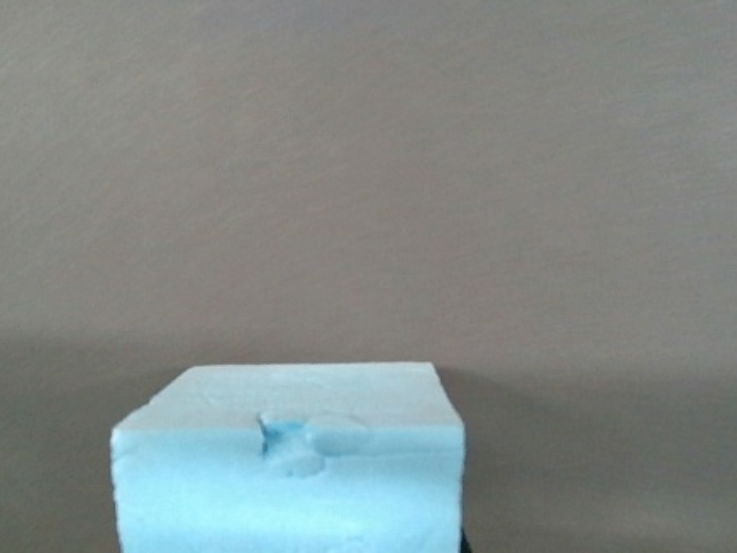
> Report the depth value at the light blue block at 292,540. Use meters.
Roughly 0.105 m.
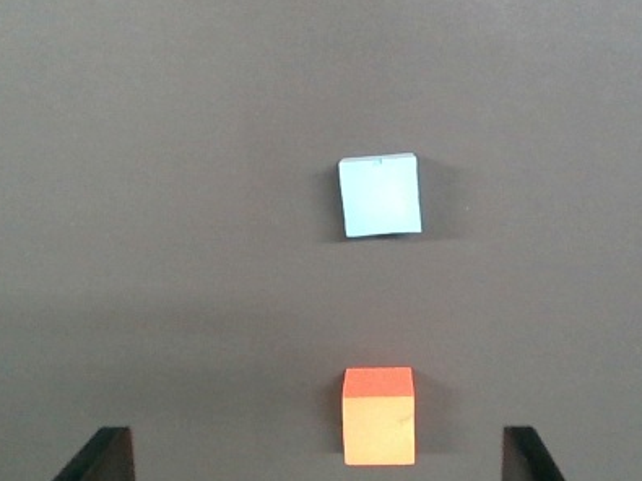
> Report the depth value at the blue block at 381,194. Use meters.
Roughly 0.489 m.
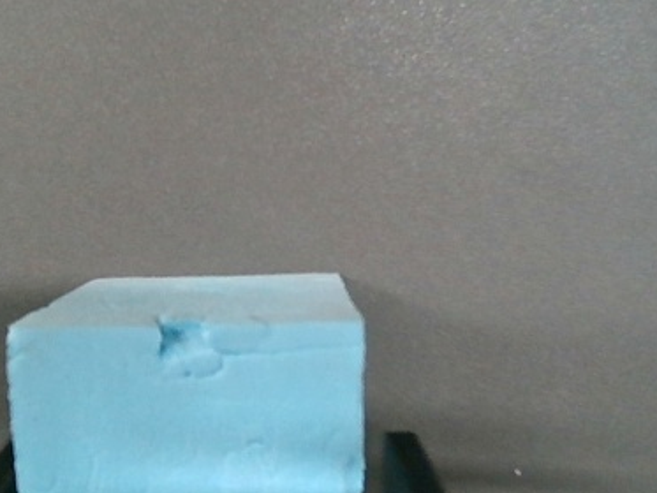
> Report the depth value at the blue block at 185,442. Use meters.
Roughly 0.105 m.
